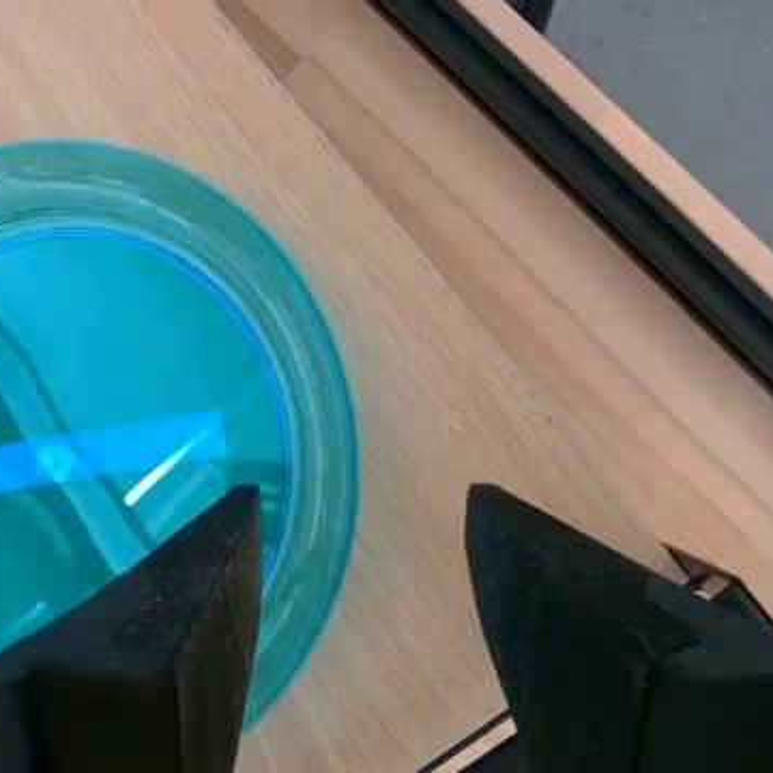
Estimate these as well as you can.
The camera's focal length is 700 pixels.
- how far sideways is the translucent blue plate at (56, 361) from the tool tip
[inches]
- Left: 2.9 inches
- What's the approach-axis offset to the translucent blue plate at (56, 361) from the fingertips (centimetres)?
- ~7.5 centimetres
